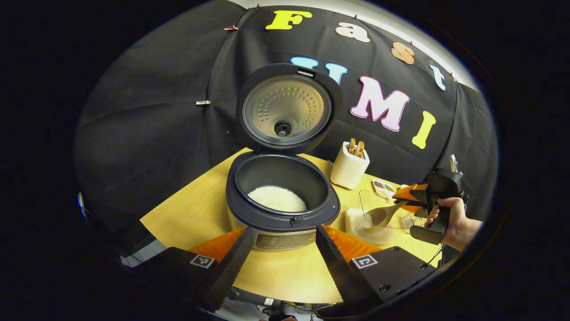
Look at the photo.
[INFO] depth of the spot at pixel column 384, row 171: 29.2 in
[INFO] the spot at pixel column 383, row 126 camera distance: 25.6 in
[INFO] the spot at pixel column 299, row 158 range from camera: 15.5 in
[INFO] depth difference (the spot at pixel column 259, row 165 farther than the spot at pixel column 271, row 77): 5.2 in
[INFO] Euclidean the spot at pixel column 299, row 158–the spot at pixel column 383, row 126: 24.5 in
[INFO] the spot at pixel column 291, row 240 depth: 8.4 in
[INFO] sensor-to-spot at pixel column 184, row 237 distance: 8.9 in
